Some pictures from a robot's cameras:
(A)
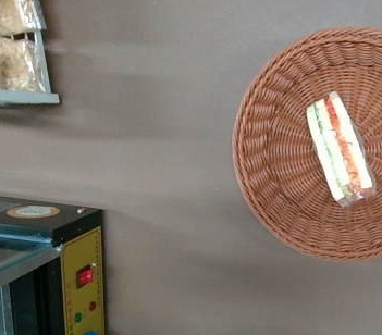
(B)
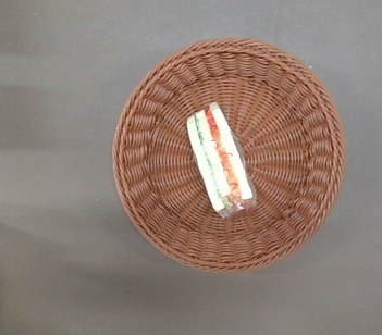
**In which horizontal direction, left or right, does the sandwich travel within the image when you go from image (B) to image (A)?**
right

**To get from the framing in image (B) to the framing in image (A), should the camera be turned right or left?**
left

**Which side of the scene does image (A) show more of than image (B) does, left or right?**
left

